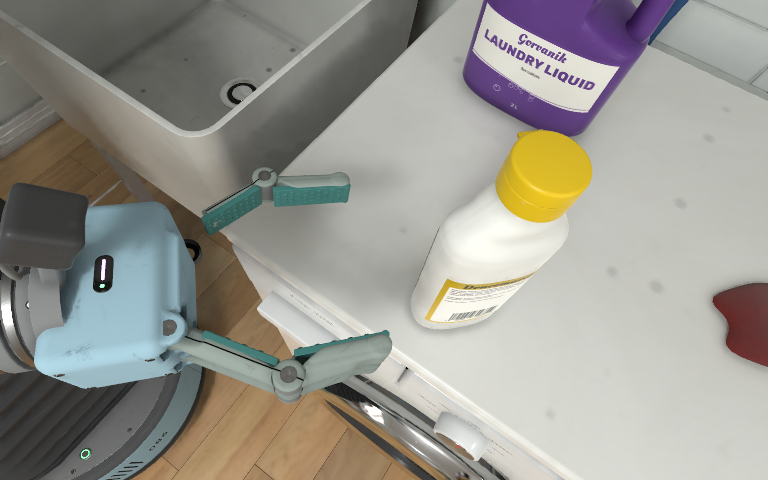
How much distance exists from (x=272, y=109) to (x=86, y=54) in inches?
22.80

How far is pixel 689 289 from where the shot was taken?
1.372 feet

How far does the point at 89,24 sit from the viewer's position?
806mm

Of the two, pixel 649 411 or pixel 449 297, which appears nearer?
pixel 449 297

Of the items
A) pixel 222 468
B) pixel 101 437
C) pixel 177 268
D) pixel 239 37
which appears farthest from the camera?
pixel 222 468

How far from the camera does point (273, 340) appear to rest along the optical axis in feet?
3.942

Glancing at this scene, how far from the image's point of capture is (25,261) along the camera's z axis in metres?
0.157

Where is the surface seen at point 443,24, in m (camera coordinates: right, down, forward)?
(0.079, -0.287, 0.568)

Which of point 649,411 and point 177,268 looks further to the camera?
point 649,411

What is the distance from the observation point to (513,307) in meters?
0.396

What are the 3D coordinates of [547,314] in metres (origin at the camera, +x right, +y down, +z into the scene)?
(0.152, 0.069, 0.395)

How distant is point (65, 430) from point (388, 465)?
0.705m

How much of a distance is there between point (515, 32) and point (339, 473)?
1.049 m

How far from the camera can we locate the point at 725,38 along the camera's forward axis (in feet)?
2.012

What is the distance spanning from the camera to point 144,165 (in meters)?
0.694

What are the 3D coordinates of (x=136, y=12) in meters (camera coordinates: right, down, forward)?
(-0.504, -0.463, 0.867)

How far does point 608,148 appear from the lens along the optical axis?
0.493m

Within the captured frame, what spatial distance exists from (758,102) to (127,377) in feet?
2.420

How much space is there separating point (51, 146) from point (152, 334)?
1641 millimetres

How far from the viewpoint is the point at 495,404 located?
356mm

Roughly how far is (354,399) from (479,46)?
0.452 metres

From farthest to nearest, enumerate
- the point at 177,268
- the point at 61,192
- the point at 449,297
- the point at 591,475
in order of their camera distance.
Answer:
the point at 591,475 → the point at 449,297 → the point at 177,268 → the point at 61,192
